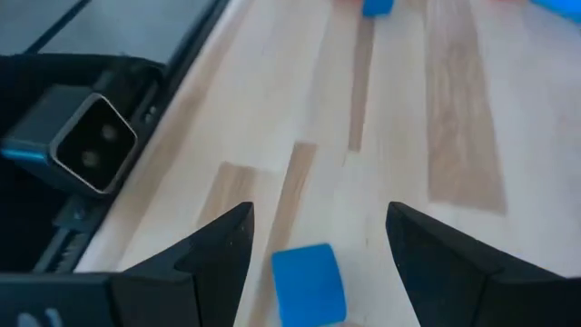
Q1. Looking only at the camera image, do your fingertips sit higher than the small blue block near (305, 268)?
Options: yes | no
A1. yes

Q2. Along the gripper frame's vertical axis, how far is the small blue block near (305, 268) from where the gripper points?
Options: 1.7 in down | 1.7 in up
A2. 1.7 in down

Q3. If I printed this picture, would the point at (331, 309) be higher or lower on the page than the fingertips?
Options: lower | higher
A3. lower

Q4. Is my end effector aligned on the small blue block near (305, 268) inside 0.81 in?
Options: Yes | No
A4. No

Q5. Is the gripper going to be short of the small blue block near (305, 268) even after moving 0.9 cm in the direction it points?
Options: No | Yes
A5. Yes

